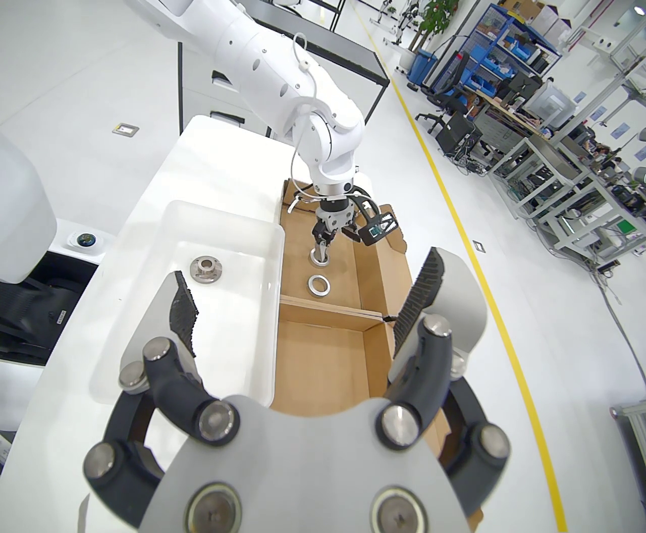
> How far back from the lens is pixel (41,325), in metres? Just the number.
0.585
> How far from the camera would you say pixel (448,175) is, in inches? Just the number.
115.0
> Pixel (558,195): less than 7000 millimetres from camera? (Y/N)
Y
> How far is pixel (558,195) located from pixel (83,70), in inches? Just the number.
201.7
